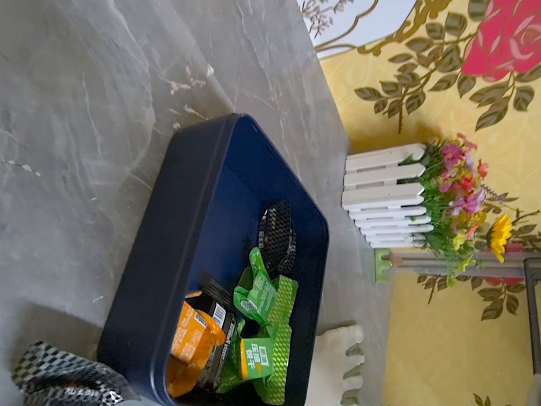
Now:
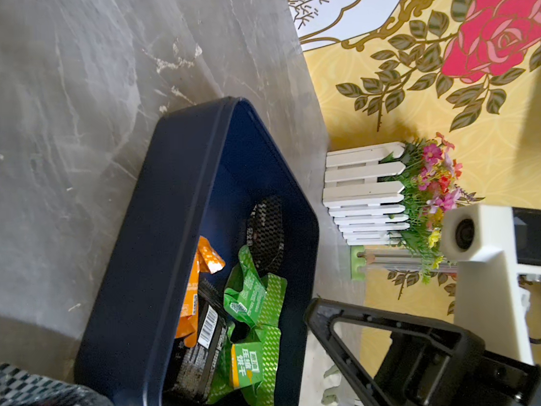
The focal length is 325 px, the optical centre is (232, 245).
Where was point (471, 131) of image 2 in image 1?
[499, 129]
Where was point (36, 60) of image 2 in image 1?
[66, 93]
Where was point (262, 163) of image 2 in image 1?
[270, 170]
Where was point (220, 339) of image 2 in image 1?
[229, 333]
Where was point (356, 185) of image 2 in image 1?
[375, 188]
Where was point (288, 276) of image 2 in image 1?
[299, 278]
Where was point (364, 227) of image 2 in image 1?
[387, 230]
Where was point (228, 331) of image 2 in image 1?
[237, 326]
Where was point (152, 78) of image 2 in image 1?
[166, 99]
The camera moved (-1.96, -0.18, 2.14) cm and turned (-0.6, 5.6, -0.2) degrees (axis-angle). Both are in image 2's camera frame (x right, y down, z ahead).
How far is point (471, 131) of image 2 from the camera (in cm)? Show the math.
Match in image 1: (499, 129)
Lens distortion: small, but non-square pixels can throw off triangulation
Depth by eye ≈ 53.7 cm
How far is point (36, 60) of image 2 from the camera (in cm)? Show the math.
Match in image 1: (66, 93)
Lens distortion: small, but non-square pixels can throw off triangulation
Depth by eye ≈ 15.5 cm
